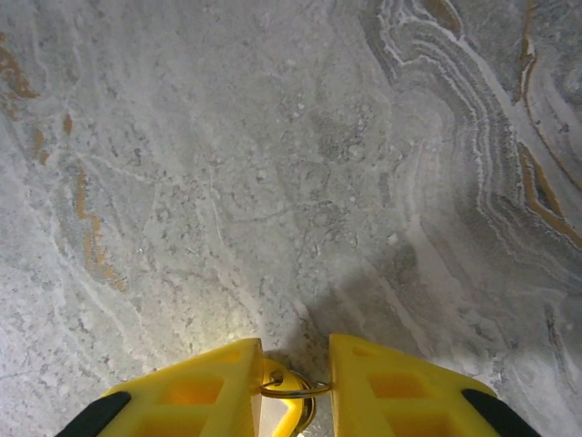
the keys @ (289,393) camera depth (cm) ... 9.1
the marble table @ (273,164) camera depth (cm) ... 9.0
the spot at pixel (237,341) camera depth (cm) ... 8.8
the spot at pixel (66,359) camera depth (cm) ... 9.8
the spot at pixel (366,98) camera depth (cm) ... 8.7
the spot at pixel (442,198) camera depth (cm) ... 9.0
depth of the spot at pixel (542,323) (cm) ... 9.4
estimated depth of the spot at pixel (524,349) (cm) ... 9.5
